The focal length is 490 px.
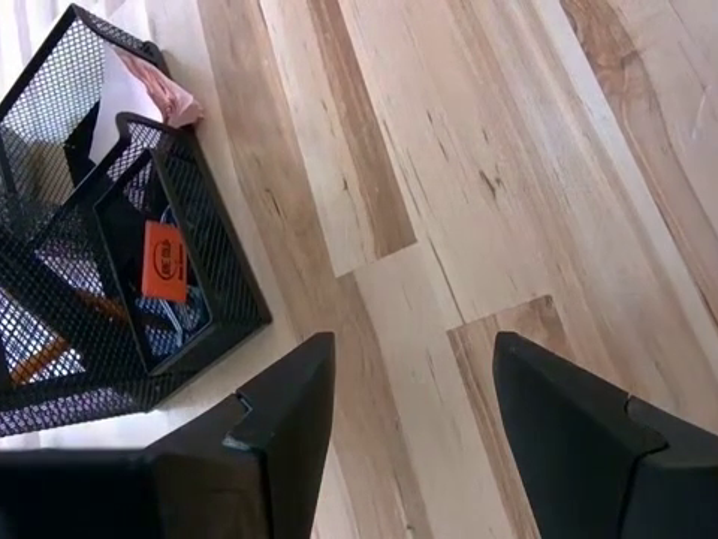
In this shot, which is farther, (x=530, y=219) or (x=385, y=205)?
(x=385, y=205)

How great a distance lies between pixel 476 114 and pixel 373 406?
0.441ft

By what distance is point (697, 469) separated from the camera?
4.7 centimetres

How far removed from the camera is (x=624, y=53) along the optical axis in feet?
0.578

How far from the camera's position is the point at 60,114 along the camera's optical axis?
1.104 feet

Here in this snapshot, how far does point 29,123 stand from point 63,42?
0.223 ft

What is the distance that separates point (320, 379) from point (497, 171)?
14.1cm

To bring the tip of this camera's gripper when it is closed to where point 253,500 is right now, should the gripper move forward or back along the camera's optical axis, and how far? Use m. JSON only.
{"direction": "back", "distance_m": 0.054}

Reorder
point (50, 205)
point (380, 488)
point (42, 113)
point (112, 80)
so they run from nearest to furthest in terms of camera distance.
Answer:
point (380, 488)
point (50, 205)
point (112, 80)
point (42, 113)

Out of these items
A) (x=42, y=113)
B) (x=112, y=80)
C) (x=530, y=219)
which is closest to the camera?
(x=530, y=219)

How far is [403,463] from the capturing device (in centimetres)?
20.4

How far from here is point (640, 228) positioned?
167 mm

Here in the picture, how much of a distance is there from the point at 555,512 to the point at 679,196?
133mm

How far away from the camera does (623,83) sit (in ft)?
0.575

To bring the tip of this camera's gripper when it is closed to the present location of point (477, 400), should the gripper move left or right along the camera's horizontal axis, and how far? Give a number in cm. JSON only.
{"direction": "right", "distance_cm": 3.3}

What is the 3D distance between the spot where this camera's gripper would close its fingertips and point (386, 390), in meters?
0.109

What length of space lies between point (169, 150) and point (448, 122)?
150 mm

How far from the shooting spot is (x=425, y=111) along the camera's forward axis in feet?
0.711

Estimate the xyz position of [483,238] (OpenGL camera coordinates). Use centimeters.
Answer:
(5.1, 1.3, -19.7)

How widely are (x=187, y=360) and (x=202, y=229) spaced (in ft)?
0.216

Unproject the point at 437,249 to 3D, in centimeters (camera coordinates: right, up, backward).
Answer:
(3.4, 0.9, -20.7)

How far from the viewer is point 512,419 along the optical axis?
3.64 inches

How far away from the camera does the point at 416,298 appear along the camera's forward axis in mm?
210

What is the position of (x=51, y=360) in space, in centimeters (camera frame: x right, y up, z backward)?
(-13.2, -3.9, -21.3)

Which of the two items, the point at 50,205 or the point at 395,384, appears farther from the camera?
the point at 50,205

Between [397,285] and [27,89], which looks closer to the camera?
[397,285]

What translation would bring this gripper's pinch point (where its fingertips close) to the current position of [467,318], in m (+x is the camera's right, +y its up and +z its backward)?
(0.030, 0.000, -0.088)
